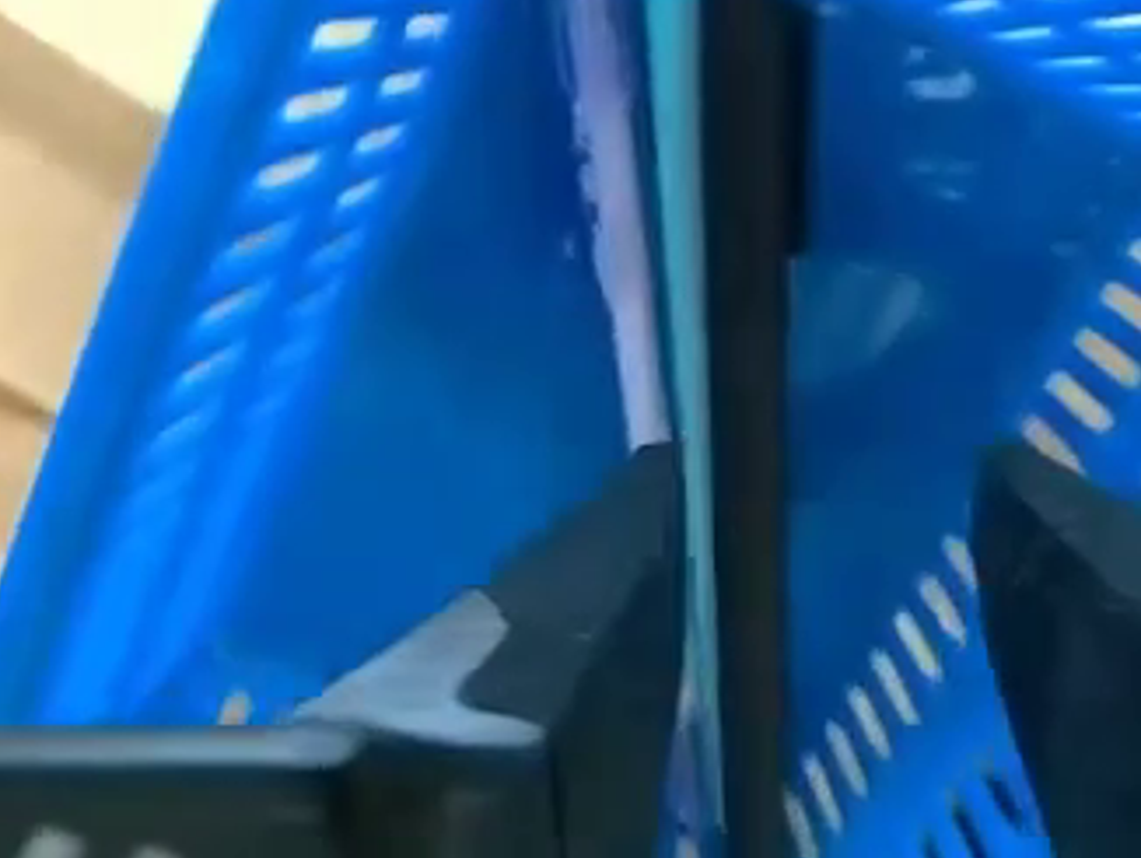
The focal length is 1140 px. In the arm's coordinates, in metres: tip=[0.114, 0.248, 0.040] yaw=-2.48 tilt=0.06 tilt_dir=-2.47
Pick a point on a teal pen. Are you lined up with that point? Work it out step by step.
Teal pen: pixel (684, 187)
Going straight down, the gripper lands at: (794, 299)
Offset right in the image ≈ -0.015 m
Offset up in the image ≈ 0.023 m
Image right, in the arm's axes = (cos(yaw), sin(yaw)) = (cos(-2.48), sin(-2.48)) = (-0.789, -0.614)
Image up, in the arm's axes = (-sin(yaw), cos(yaw)) = (0.614, -0.789)
Move = offset right · image right + offset up · image up = -0.015 · (-0.789, -0.614) + 0.023 · (0.614, -0.789) = (0.026, -0.009) m
Target = tip + move = (0.114, 0.248) + (0.026, -0.009) = (0.140, 0.239) m
Distance to move = √(0.026² + (-0.009)²) = 0.028 m
Lined up (within 0.02 m)? 0.028 ≥ 0.02, so no
